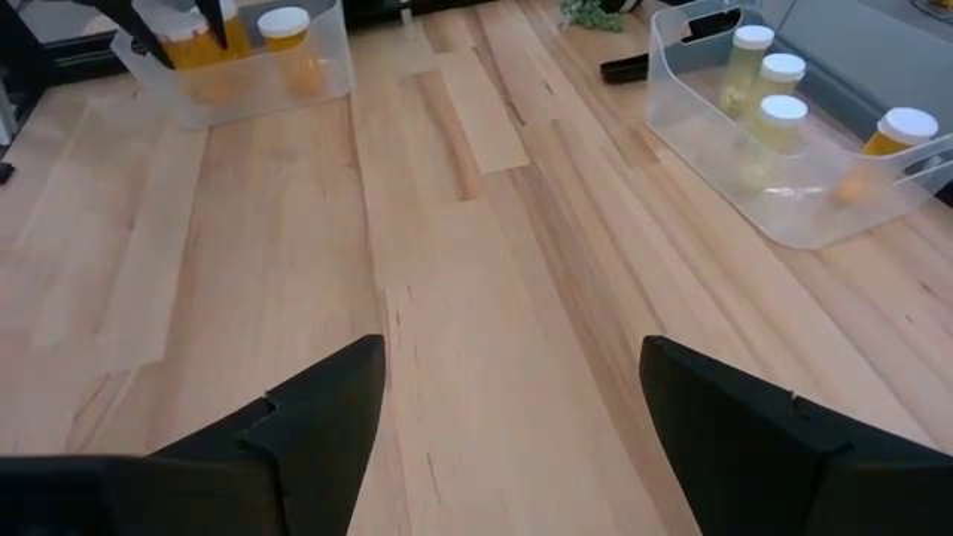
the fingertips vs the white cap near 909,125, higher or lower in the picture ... lower
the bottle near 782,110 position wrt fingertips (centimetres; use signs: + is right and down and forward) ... +18.2, -4.5, +22.1
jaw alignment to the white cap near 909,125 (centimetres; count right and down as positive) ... +24.3, -3.7
